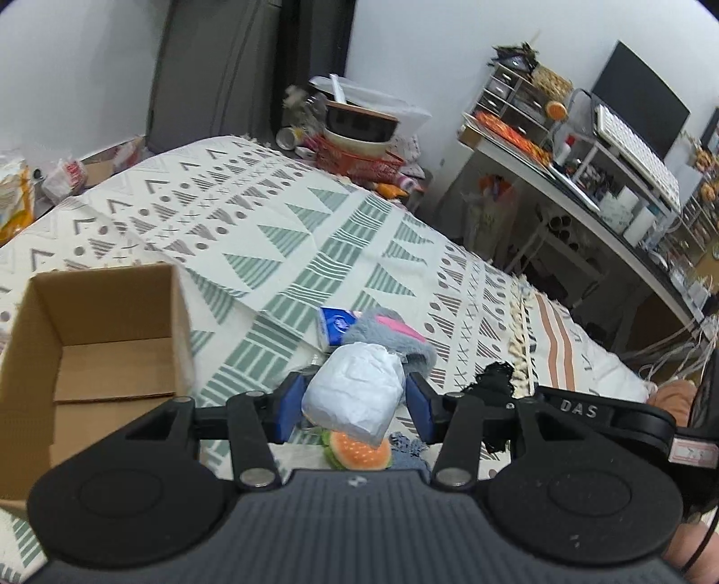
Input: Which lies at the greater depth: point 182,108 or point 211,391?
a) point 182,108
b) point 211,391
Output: a)
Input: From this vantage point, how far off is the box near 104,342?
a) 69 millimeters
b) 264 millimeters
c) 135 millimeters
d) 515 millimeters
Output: b)
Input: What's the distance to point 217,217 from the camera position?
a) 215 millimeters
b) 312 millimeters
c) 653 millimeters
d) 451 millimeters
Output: d)
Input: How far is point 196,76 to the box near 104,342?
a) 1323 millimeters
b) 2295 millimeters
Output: a)
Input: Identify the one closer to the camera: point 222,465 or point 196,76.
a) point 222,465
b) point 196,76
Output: a)
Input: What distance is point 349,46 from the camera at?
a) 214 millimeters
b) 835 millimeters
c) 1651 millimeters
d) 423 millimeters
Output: b)
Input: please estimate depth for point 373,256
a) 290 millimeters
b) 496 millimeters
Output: b)
